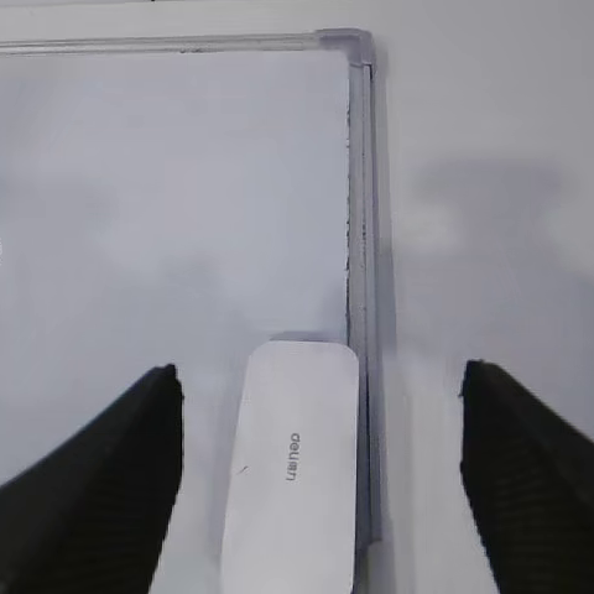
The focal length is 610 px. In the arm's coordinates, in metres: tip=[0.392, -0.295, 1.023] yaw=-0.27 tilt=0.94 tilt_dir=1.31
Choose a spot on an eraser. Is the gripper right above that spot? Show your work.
Eraser: at (293, 464)
Going straight down, the gripper lands at: (320, 525)
Offset right in the picture ≈ -0.013 m
Offset up in the picture ≈ 0.030 m
Picture right, in the arm's axes = (cos(yaw), sin(yaw)) = (cos(-0.27), sin(-0.27)) = (0.964, -0.267)
Picture up, in the arm's axes = (-sin(yaw), cos(yaw)) = (0.267, 0.964)
Move = offset right × picture right + offset up × picture up = -0.013 × (0.964, -0.267) + 0.030 × (0.267, 0.964) = (-0.005, 0.032) m
New position = tip + move = (0.392, -0.295) + (-0.005, 0.032) = (0.387, -0.263) m
Distance to move = √((-0.005)² + 0.032²) = 0.032 m
Lined up (within 0.02 m)? 0.032 ≥ 0.02, so no
